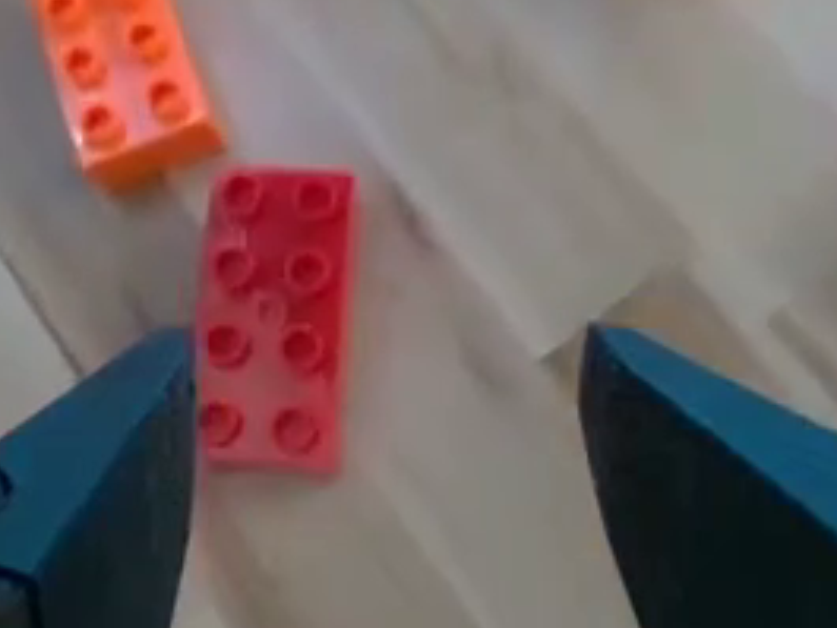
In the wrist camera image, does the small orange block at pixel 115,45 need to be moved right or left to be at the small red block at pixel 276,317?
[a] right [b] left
a
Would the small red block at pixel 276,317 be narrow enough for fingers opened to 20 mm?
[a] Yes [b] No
b
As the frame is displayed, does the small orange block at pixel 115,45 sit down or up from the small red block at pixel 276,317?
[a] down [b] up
b
